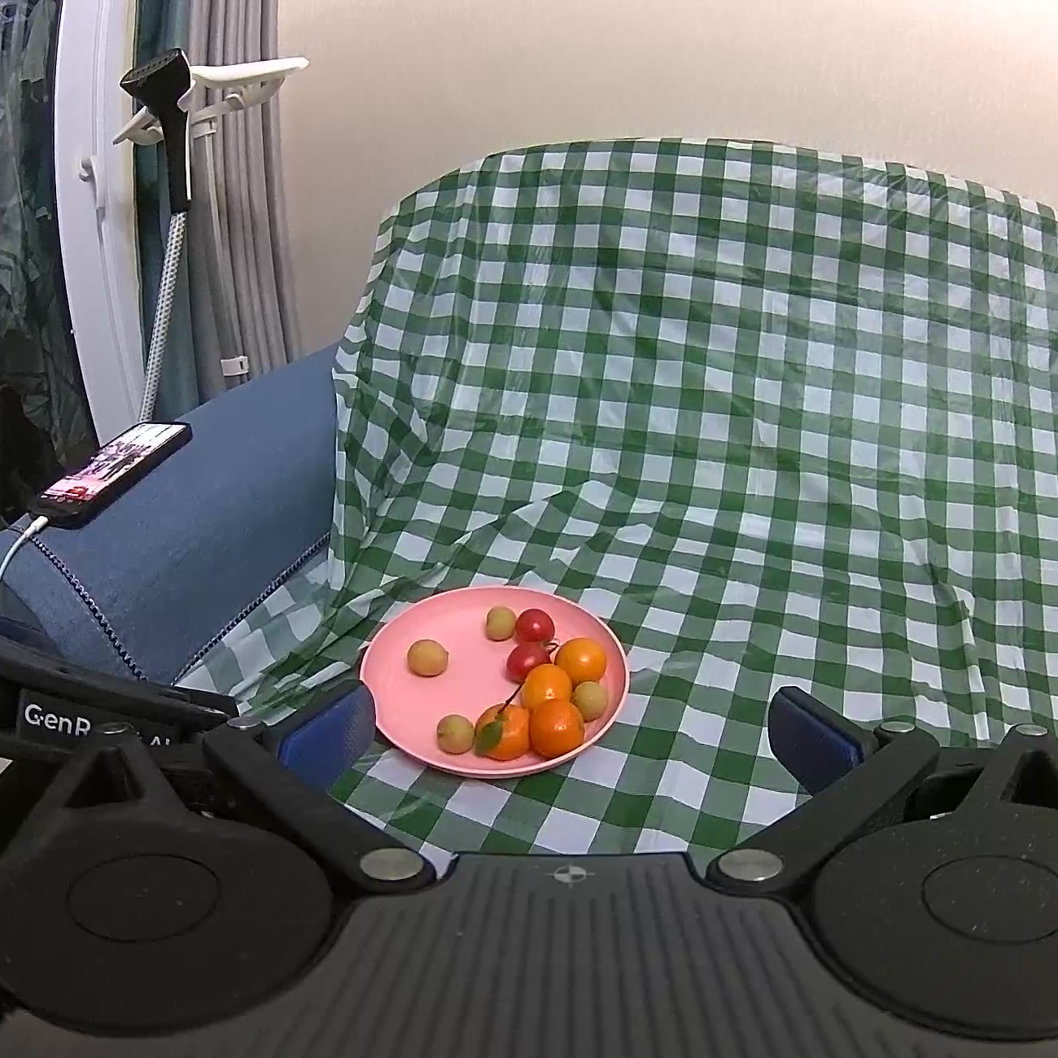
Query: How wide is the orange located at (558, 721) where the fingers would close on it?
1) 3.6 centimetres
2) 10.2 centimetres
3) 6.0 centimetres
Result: 1
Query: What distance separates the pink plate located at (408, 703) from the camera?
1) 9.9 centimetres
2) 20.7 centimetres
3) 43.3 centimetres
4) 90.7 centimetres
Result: 3
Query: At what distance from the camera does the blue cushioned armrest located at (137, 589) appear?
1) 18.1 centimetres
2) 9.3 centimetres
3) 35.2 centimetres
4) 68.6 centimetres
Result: 3
